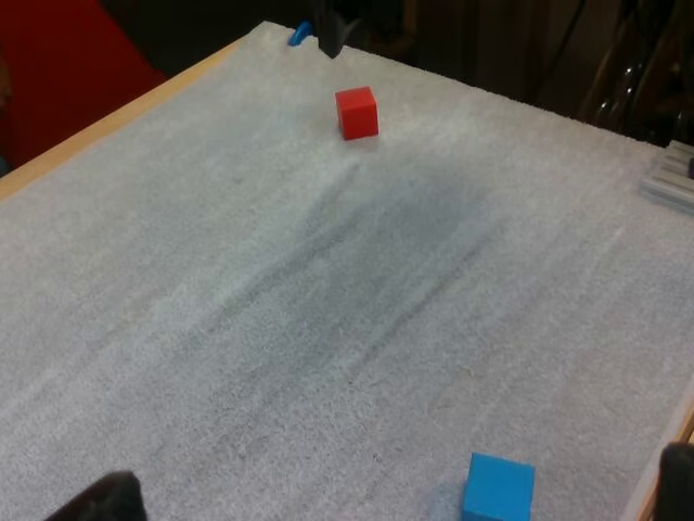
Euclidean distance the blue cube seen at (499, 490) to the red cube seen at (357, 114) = 0.386 metres
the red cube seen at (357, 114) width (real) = 0.037 metres
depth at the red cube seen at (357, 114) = 0.637 metres
